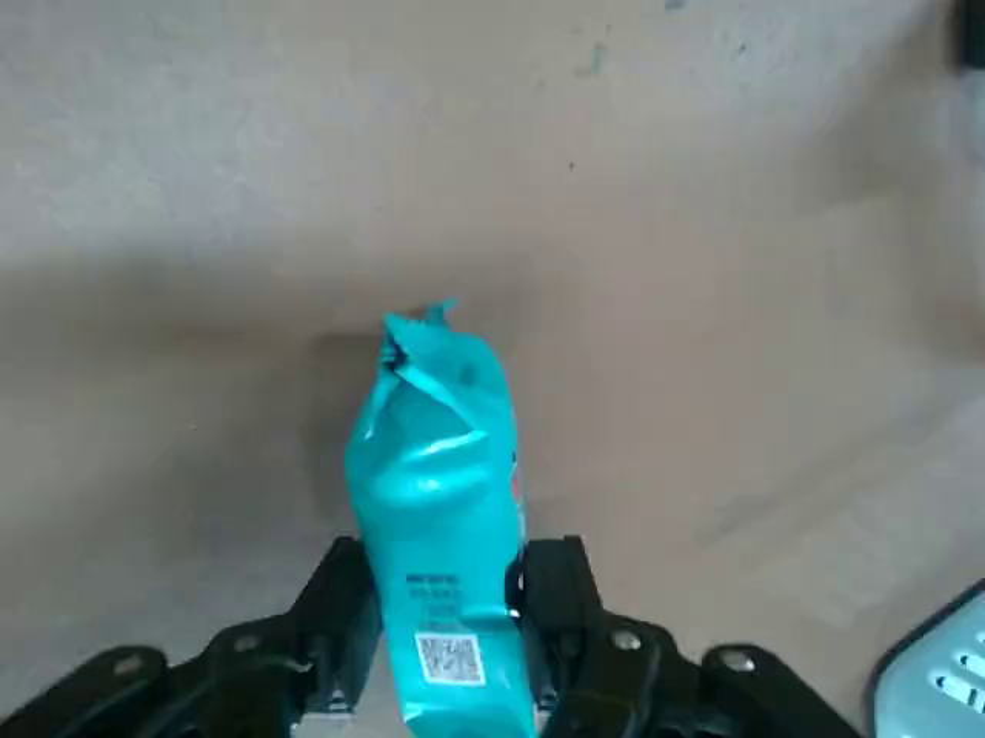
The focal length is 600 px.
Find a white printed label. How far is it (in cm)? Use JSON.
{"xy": [450, 654], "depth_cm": 12.7}
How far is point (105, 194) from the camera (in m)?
0.139
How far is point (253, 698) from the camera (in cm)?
8.8
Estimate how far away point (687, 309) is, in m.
0.216
